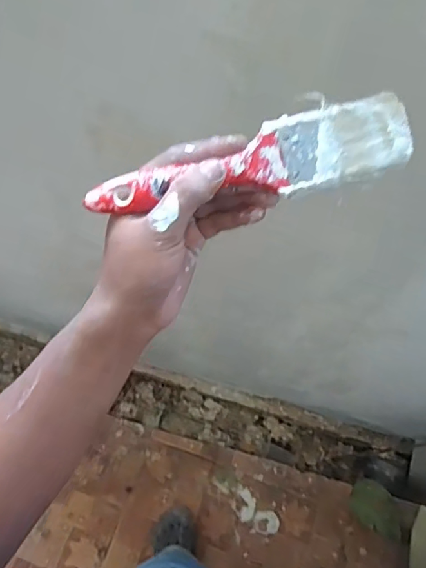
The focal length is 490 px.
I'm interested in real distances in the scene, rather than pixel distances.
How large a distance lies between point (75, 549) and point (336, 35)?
1413mm

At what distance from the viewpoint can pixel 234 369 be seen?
4.581ft

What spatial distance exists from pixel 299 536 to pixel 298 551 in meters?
0.036

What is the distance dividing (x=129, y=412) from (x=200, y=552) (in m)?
0.505

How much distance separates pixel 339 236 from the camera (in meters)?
0.654

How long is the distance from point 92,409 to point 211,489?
1.203 meters

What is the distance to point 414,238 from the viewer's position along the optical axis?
61.5 centimetres

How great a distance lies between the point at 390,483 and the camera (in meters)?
1.542

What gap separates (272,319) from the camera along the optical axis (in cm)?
101.0

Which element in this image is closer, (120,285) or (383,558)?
(120,285)

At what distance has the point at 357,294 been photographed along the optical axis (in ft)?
2.611

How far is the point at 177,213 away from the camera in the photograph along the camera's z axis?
29.4 centimetres

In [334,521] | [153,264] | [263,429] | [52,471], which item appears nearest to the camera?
[153,264]

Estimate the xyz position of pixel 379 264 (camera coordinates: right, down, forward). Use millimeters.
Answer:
(229, -27, 680)

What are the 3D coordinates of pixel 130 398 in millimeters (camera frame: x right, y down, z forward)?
(-282, 388, 1667)

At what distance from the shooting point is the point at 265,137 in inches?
12.29

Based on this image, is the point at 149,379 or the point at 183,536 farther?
the point at 149,379

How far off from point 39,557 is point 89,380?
126.2 cm

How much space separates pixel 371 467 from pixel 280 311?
88.2cm

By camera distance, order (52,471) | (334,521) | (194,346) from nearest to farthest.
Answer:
(52,471) → (194,346) → (334,521)

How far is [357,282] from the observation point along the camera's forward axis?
2.481ft

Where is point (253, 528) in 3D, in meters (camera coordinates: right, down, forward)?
(0.112, 0.679, 1.389)

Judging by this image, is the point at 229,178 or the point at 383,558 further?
the point at 383,558
